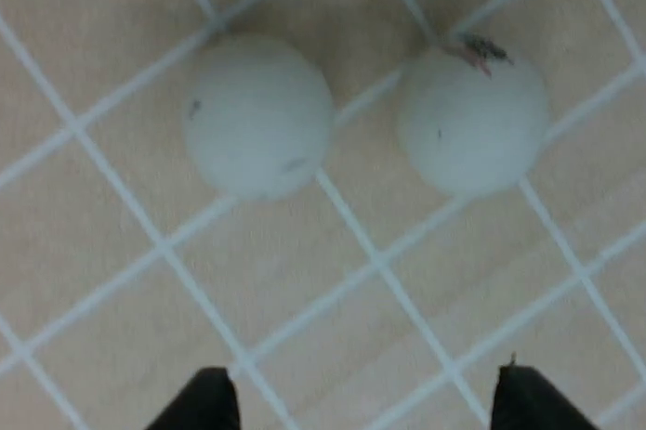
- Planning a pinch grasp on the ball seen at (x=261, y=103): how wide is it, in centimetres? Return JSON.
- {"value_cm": 3.5}
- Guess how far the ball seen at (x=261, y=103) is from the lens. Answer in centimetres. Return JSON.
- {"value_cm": 19.7}
